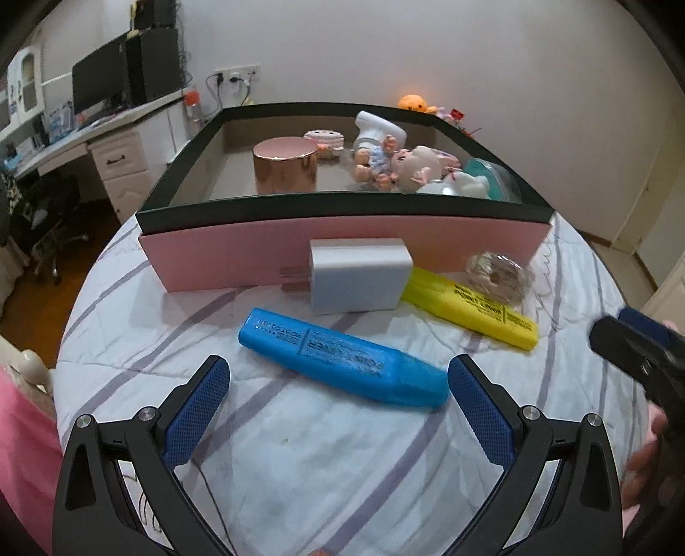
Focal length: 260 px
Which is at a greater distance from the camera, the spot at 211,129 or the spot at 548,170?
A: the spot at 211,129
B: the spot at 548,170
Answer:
B
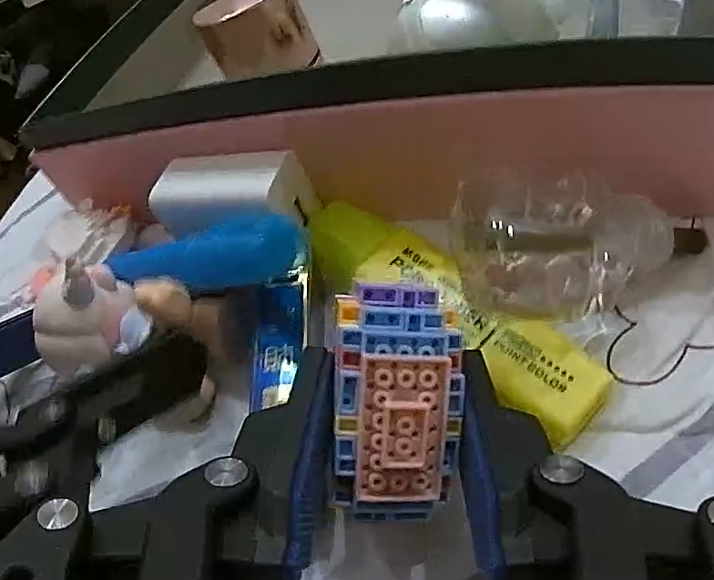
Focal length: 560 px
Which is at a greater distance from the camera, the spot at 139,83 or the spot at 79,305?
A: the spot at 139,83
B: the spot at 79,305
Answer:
A
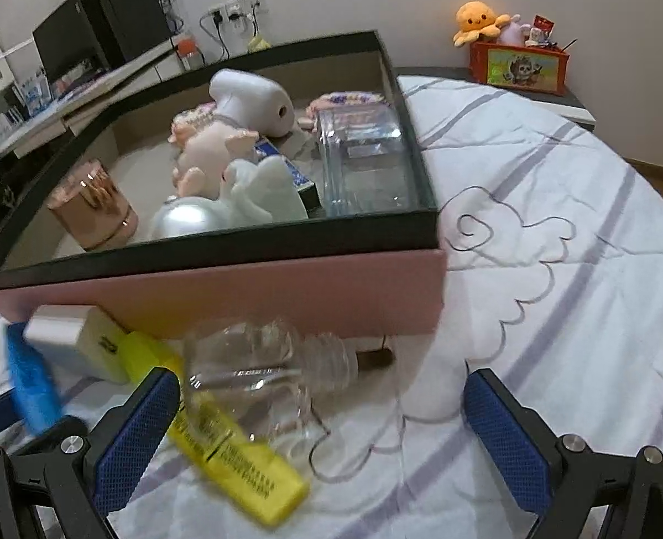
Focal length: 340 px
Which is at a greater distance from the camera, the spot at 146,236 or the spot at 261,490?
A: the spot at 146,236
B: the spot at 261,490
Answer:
A
